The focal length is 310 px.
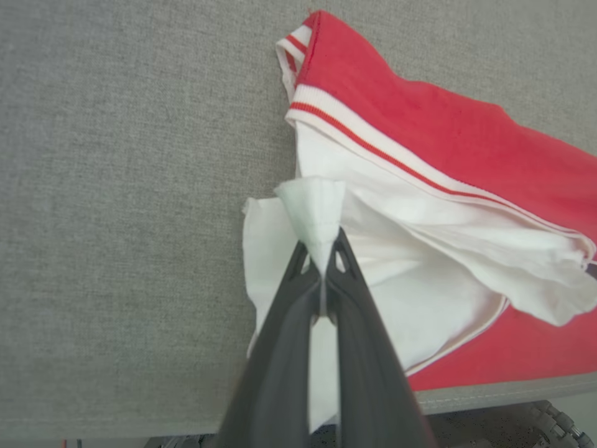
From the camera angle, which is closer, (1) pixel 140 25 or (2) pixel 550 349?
(1) pixel 140 25

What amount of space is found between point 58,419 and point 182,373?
5.3cm

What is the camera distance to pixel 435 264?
0.158 meters

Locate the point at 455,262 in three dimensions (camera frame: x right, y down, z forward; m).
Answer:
(0.085, 0.020, 0.159)

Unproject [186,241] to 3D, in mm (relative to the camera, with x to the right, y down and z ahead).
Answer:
(-51, 8, 140)

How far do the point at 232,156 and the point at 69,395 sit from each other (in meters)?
0.125

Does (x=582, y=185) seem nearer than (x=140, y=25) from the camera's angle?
No

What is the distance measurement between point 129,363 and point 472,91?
0.237 metres

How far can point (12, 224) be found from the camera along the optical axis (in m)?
0.124

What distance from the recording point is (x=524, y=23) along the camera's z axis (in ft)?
0.652

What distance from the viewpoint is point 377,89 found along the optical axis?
6.16 inches

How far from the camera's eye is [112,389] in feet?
0.439

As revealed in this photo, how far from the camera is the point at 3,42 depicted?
12.6 cm

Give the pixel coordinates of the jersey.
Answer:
(474, 144)

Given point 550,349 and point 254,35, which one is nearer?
point 254,35

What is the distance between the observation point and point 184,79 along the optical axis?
14.2 cm

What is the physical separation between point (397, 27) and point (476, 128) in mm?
77

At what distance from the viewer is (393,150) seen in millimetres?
158
